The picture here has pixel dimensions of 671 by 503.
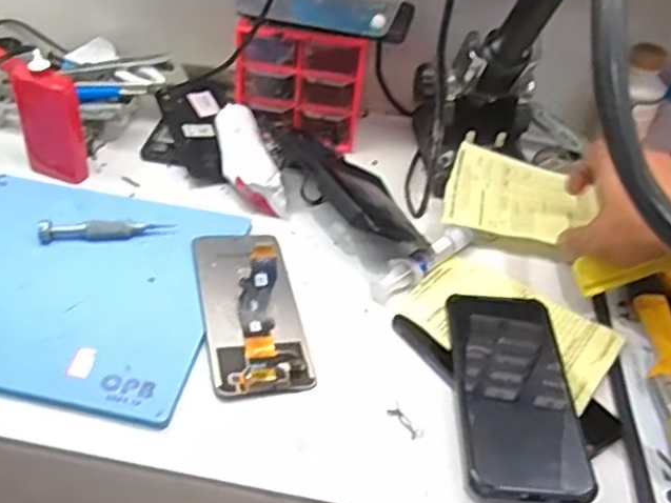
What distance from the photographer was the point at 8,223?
56.5 centimetres

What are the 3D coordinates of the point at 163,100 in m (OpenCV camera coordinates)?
(-0.182, -0.160, 0.718)

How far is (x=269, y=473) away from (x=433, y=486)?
0.343 ft

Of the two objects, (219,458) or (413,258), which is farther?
(413,258)

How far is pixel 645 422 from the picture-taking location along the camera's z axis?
484 millimetres

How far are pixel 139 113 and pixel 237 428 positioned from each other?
410mm

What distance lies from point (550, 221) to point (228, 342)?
1.029ft

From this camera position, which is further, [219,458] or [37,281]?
[37,281]

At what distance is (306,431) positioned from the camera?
0.449 metres

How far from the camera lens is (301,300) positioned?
54.1cm

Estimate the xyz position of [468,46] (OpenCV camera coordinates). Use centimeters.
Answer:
(12.0, -18.7, 63.2)

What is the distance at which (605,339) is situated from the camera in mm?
526

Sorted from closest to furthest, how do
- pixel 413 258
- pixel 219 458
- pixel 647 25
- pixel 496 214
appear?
1. pixel 219 458
2. pixel 413 258
3. pixel 496 214
4. pixel 647 25

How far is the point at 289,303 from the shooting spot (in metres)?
0.533

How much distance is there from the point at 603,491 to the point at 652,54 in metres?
0.444

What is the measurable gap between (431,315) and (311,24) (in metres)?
0.302

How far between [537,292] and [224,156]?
306 mm

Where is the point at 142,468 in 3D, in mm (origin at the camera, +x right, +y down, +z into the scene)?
(-119, 134, 417)

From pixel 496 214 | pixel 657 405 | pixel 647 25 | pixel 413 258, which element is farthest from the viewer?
pixel 647 25

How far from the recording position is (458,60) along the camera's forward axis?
2.118 feet

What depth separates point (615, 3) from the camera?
37.8 centimetres

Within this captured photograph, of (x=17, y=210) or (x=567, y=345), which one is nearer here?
(x=567, y=345)

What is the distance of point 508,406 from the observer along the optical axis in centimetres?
90.0
